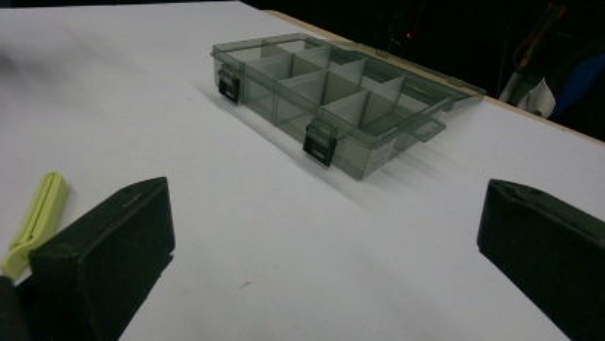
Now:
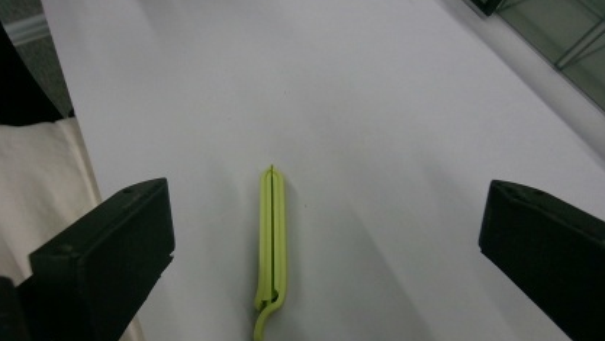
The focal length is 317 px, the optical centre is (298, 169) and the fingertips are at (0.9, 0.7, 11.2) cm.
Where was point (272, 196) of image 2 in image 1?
[48, 188]
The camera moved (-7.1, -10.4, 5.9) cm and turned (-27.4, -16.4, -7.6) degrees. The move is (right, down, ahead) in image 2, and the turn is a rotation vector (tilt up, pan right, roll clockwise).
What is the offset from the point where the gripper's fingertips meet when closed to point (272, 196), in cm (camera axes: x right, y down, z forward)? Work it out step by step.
Same point in image 1: (48, 188)
Lens distortion: small
With the camera's turn undone = (48, 188) rotated by (27.4, 16.4, 7.6) degrees = (164, 11)
Parallax in y = 11 - 196 = -185 px
Pixels from centre = 11 - 169 = -158 px
Depth = (focal length * move down - pixels from centre * move ahead) / parallax = (317 * (-10.4) - (-158) * 5.9) / (-185) = (-3296.8 - (-932.2)) / (-185) = -2364.6 / (-185) = 12.8 cm
Right of the camera = (x - centre x) * depth / focal length = (272 - 298) * 12.8 / 317 = -1.0 cm
Down from the camera = (y - centre y) * depth / focal length = (196 - 169) * 12.8 / 317 = 1.1 cm
Offset = (right, down, depth) - fingertips = (-1.0, 1.1, 12.8) - (0.9, 0.7, 11.2) = (-1.9, 0.4, 1.6) cm
Is that point where the fingertips would close? maybe
